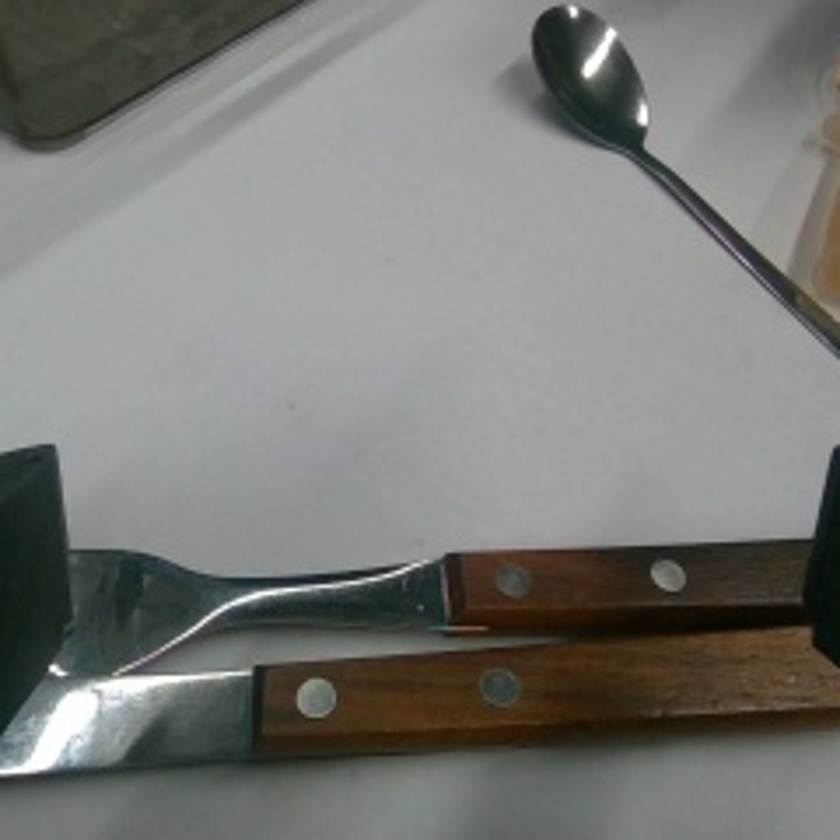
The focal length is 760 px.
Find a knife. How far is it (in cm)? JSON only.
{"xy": [554, 691], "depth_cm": 11.4}
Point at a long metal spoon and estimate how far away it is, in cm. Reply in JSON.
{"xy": [582, 57], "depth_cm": 22.1}
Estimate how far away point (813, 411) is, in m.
0.166
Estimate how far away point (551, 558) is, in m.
0.127
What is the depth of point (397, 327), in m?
0.173
